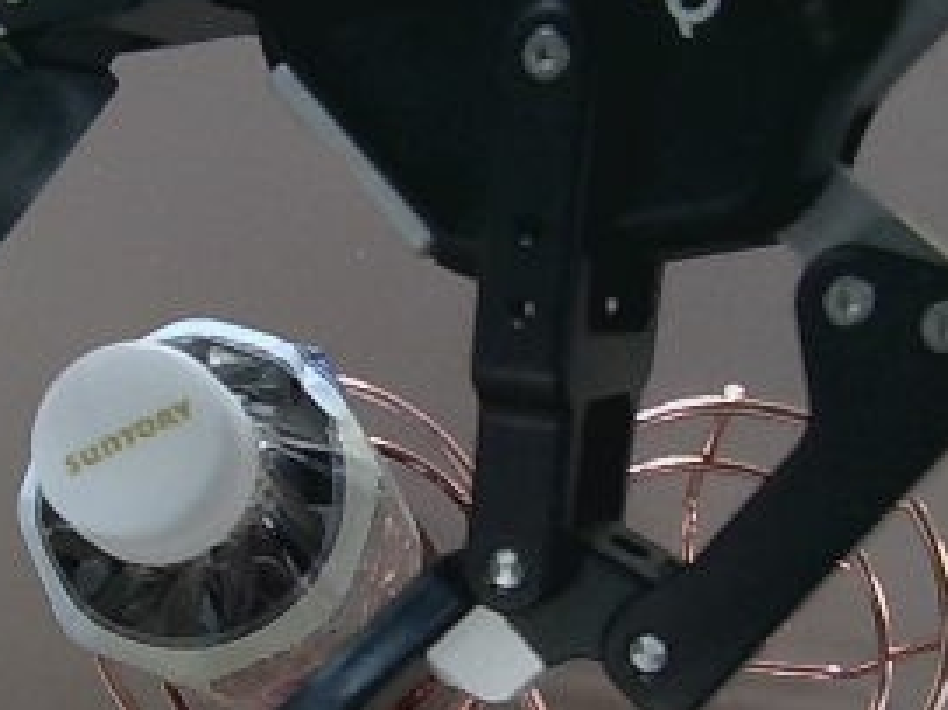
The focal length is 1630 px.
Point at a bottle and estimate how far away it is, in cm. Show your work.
Location: (218, 522)
Opposite edges: (53, 603), (361, 430)
Size in the image = sqrt((361 - 53)**2 + (603 - 430)**2) = 353 px
Actual size ~ 6.3 cm
Depth = focal length * actual size / size in the image = 1630 * 6.3 / 353 = 29.1 cm
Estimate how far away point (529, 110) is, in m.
0.191
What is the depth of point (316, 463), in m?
0.288
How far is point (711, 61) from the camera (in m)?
0.184
